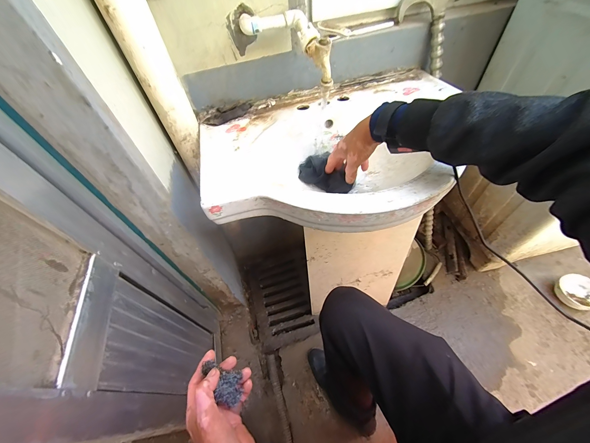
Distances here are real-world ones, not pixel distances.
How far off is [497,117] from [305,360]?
0.901 meters

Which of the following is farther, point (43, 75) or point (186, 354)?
point (186, 354)

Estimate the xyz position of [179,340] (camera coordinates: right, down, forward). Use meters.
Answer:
(-0.302, 0.310, 0.653)

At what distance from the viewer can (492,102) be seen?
0.305m

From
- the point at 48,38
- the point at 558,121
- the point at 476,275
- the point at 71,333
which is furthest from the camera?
the point at 476,275

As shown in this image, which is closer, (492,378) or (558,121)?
(558,121)

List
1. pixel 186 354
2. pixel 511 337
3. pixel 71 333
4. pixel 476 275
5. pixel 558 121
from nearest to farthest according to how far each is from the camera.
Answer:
pixel 558 121
pixel 71 333
pixel 186 354
pixel 511 337
pixel 476 275

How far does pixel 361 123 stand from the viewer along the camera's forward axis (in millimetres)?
443

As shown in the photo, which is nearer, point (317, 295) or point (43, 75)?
point (43, 75)

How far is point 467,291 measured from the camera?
39.83 inches

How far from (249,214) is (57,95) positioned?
30.1 cm

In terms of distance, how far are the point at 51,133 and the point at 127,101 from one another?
0.142 m

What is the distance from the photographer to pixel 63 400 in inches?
11.98

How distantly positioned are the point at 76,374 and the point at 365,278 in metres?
0.742

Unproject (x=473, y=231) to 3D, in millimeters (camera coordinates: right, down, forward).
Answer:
(703, 38, 983)

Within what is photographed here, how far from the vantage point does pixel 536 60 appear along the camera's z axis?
2.005 ft

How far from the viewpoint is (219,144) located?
0.540 meters

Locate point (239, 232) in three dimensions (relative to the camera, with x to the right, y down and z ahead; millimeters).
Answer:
(-246, 48, 1106)

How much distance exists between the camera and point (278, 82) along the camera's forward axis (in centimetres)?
63.5

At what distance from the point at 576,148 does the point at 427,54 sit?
1.933 ft

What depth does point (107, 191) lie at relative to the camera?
436mm

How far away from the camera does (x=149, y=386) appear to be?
0.490 metres

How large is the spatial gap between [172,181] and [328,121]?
1.290 feet
